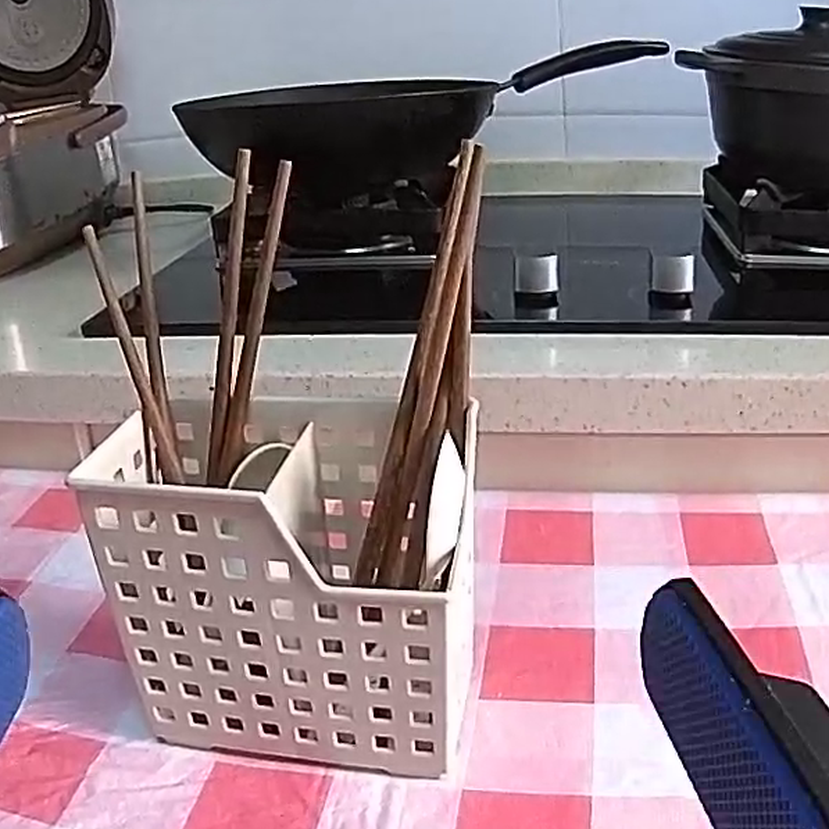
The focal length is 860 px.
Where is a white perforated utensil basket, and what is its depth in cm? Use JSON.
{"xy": [257, 647], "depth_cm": 32.9}
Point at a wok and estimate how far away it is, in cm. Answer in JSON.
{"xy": [349, 140], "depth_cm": 69.3}
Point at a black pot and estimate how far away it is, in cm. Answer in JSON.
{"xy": [819, 109], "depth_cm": 58.9}
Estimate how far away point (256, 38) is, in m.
1.05
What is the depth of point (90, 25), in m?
0.99
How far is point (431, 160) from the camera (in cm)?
72.9
